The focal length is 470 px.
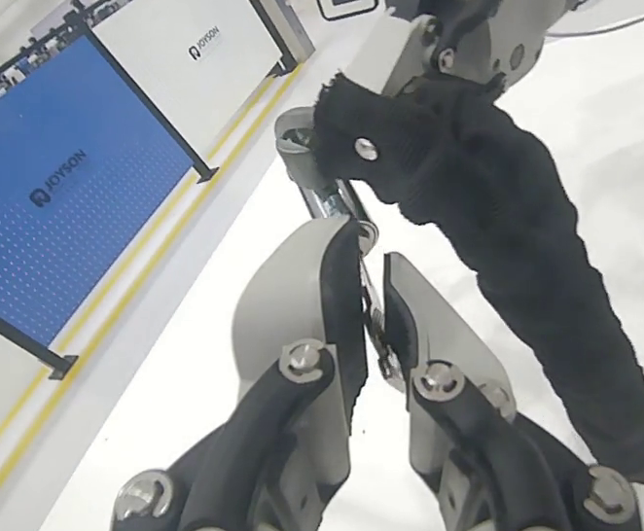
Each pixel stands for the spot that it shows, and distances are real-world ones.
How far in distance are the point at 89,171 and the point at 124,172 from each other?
0.209 meters

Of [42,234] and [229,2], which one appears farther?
[229,2]

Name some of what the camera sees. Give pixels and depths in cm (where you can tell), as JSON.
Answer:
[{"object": "key", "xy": [374, 324], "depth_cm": 12.0}, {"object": "lock", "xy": [325, 197]}]

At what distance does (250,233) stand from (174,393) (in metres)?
0.232

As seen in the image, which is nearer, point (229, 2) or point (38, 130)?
point (38, 130)

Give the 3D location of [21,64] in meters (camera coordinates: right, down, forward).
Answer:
(-1.648, -1.102, 2.627)

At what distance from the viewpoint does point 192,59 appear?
3.360m

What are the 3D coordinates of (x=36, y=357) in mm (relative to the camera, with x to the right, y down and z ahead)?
(-1468, 471, 2523)

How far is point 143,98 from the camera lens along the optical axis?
3.049 meters

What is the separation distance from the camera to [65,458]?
2.007 meters

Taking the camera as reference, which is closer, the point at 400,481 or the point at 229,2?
the point at 400,481

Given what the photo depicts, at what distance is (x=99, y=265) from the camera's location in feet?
9.267

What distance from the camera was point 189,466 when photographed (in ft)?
0.280

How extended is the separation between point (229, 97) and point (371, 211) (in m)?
3.433

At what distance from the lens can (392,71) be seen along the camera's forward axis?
15.9 centimetres

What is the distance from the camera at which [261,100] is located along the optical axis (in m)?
3.809

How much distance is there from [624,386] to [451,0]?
163mm

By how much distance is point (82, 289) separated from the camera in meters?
2.748
